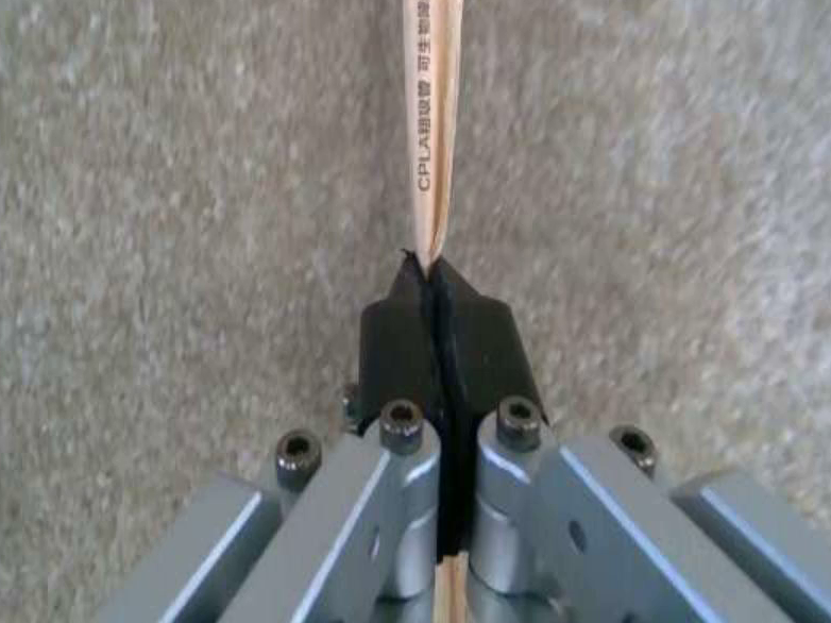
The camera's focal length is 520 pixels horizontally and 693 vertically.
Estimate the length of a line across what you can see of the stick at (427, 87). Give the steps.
Real size: about 1.4 cm
Opposite edges: (406, 88), (458, 87)
Apparent size = sqrt((458 - 406)^2 + (88 - 87)^2) = 52 px
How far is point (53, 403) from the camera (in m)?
0.134
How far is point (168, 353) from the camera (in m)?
0.137
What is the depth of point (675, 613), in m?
0.062
